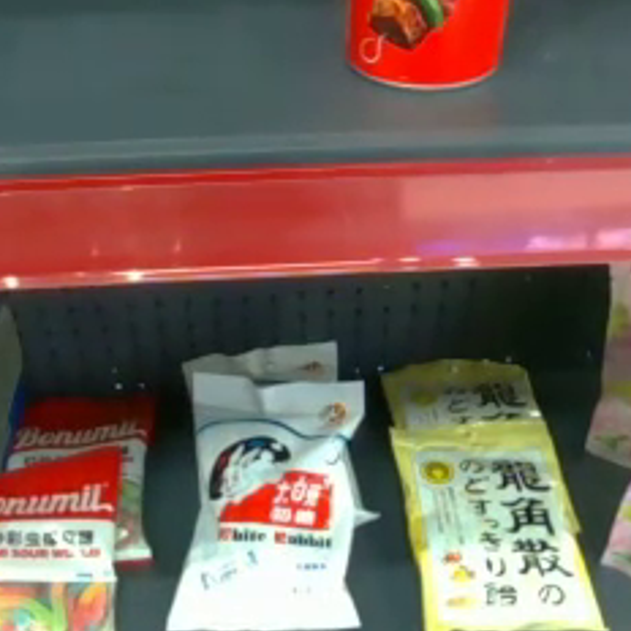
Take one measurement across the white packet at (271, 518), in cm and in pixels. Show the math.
Actual size ≈ 20.7 cm
Opposite edges: (266, 629), (279, 384)
Size in pixels = √((279 − 266)² + (629 − 384)²) = 245 px
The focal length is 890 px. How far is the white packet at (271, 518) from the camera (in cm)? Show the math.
Depth = focal length × actual size / size in pixels = 890 × 20.7 / 245 = 75.2 cm
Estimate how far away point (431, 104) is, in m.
0.354
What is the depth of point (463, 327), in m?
0.843
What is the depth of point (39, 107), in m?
0.358
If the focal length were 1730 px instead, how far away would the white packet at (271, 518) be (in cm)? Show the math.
Depth = focal length × actual size / size in pixels = 1730 × 20.7 / 245 = 146.2 cm
